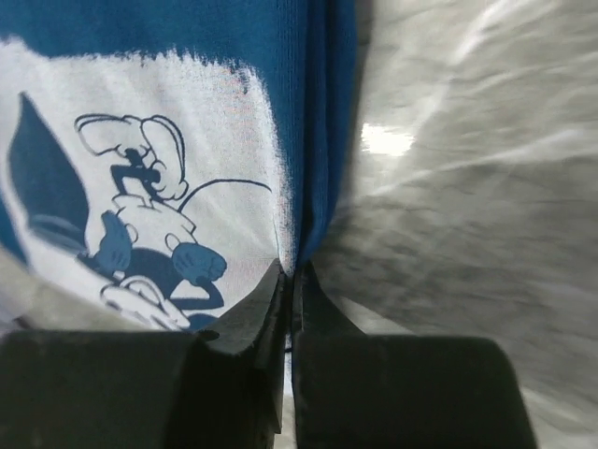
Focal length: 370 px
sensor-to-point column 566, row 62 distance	7.9 cm
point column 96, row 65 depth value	13.2 cm
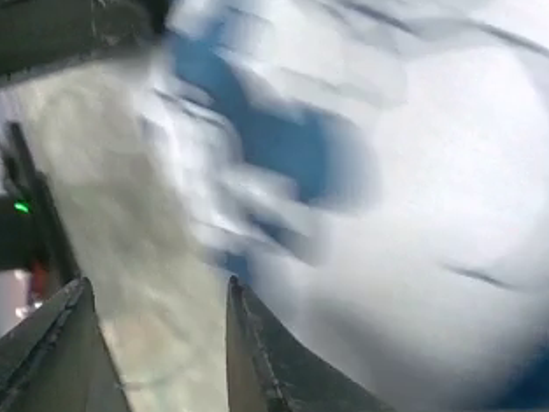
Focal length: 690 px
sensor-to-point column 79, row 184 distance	43.0 cm
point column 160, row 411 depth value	34.9 cm
